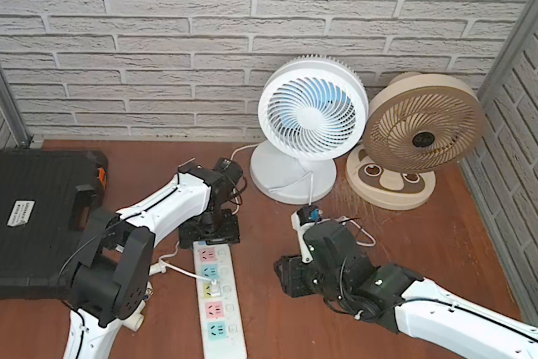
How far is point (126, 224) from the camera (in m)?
0.602
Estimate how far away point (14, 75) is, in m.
1.112
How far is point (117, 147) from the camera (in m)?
1.221
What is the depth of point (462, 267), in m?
0.995
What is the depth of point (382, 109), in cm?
91.9
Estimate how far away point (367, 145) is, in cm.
98.7
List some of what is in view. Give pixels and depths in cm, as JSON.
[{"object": "black plastic tool case", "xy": [27, 215], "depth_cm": 98.2}]
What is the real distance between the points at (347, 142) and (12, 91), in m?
0.822
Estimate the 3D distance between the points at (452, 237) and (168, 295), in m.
0.652
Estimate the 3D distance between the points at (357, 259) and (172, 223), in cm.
26.8
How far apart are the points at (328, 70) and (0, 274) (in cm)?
74.7
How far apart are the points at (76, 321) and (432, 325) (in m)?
0.450
